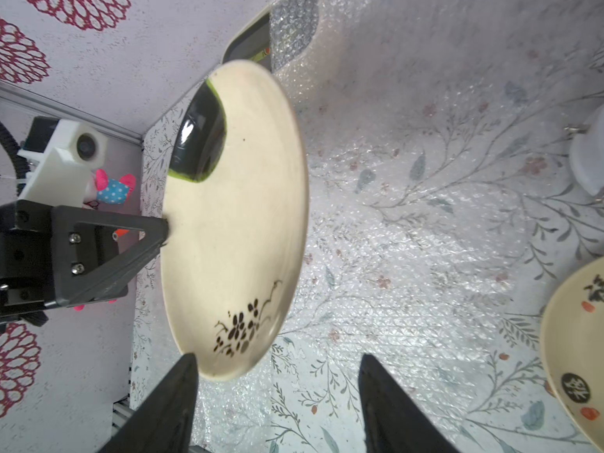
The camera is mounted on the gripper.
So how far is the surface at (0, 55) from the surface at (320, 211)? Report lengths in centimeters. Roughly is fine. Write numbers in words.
seventy-eight centimetres
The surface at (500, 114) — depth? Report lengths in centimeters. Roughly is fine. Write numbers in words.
twenty-six centimetres
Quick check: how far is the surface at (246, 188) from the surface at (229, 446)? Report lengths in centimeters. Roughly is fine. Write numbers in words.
forty-four centimetres
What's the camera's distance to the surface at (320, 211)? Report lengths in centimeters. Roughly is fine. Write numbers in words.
thirty-six centimetres
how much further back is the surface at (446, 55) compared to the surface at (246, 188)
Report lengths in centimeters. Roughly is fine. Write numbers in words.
fifteen centimetres
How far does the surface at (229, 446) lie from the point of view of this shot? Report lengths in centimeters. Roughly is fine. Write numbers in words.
forty-one centimetres
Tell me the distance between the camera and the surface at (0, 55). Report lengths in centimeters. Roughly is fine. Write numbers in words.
fifty-one centimetres
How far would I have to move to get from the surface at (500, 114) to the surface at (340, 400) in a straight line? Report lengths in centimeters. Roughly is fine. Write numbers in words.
thirty-three centimetres
